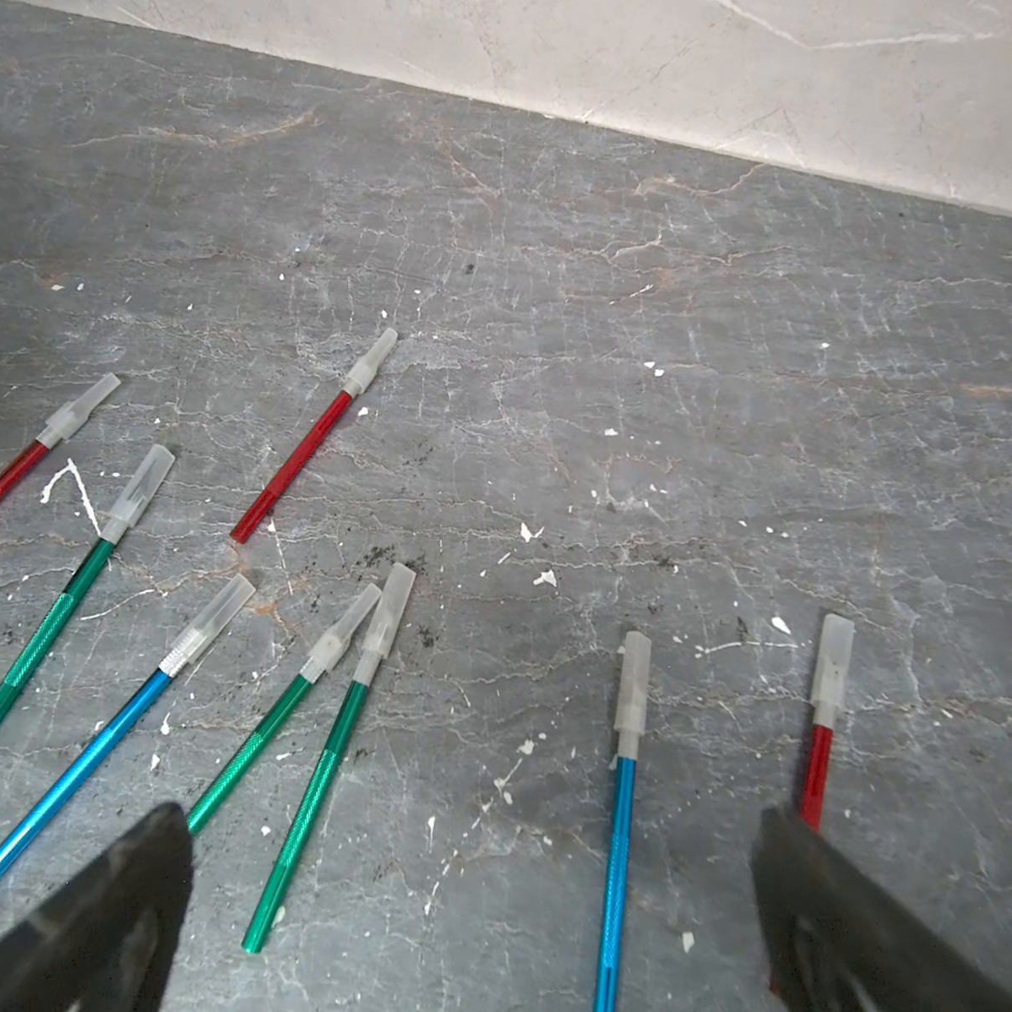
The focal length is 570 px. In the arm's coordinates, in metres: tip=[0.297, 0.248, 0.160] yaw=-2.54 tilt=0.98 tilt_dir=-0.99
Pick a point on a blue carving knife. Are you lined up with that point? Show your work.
Blue carving knife: pixel (617, 832)
Going straight down, the gripper lands at: (473, 844)
Gap right in the image ≈ 0.056 m
Gap up in the image ≈ 0.004 m
Image right, in the arm's axes = (cos(yaw), sin(yaw)) = (cos(-2.54), sin(-2.54)) = (-0.824, -0.566)
Image up, in the arm's axes = (-sin(yaw), cos(yaw)) = (0.566, -0.824)
Move = gap right * image right + gap up * image up = 0.056 * (-0.824, -0.566) + 0.004 * (0.566, -0.824) = (-0.044, -0.035) m
Target = tip + move = (0.297, 0.248) + (-0.044, -0.035) = (0.253, 0.213) m
Length of the move = sqrt((-0.044)^2 + (-0.035)^2) = 0.056 m
Lined up (within 0.02 m)? 0.056 >= 0.02, so no
